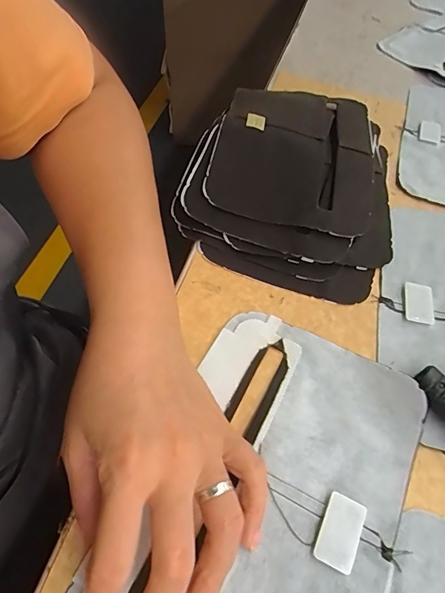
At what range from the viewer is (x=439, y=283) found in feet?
0.994

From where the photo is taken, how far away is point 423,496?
0.757ft

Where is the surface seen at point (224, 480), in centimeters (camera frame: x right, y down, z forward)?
(0.1, 8.5, 19.9)

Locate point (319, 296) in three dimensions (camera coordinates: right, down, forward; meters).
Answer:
(0.068, 0.000, 0.298)

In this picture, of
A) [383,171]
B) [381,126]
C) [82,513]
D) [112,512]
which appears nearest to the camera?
[112,512]

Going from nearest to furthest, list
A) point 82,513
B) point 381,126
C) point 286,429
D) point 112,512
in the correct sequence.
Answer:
point 112,512 < point 82,513 < point 286,429 < point 381,126

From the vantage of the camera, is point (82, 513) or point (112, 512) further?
point (82, 513)

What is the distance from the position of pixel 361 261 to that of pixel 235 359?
0.399 feet

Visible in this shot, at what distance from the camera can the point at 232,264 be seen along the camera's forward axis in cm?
30.7

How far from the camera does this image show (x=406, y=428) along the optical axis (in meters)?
0.245

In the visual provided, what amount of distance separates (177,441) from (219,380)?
0.219 ft

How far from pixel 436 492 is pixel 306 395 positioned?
0.083 meters

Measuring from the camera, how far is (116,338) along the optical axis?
0.692 ft

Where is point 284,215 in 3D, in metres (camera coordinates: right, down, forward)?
(0.046, -0.060, 0.314)

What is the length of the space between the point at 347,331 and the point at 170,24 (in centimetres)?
123.7

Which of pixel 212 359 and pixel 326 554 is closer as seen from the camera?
pixel 326 554

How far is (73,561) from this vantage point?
0.675 feet

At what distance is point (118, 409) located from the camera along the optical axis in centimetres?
19.6

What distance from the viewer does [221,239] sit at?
1.032ft

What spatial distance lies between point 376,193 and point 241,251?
0.124m

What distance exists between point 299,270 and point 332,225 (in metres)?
0.042

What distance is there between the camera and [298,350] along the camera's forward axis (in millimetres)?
270

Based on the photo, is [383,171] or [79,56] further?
[383,171]
